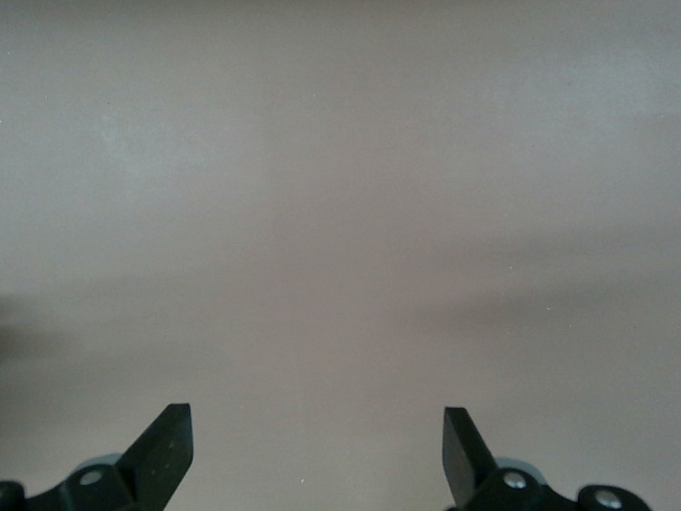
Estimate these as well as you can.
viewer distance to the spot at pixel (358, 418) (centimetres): 60.6
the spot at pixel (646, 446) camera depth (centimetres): 60.7
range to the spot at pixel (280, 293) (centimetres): 57.7
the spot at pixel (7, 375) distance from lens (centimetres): 60.1
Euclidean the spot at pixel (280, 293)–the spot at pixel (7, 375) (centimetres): 39.8
